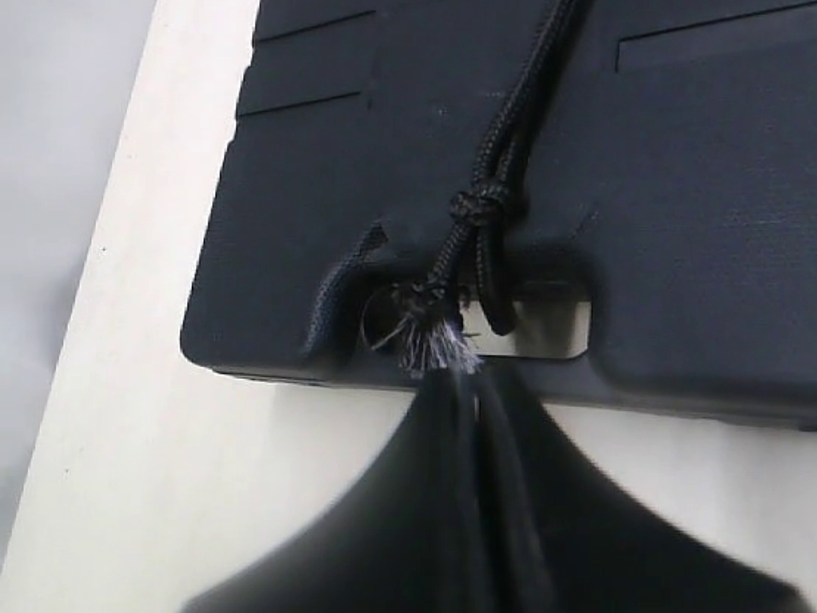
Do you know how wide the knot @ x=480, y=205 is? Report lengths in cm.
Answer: About 1.2cm
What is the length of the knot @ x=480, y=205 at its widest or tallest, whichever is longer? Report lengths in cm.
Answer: About 2.0cm
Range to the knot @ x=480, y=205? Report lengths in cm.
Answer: About 22.1cm
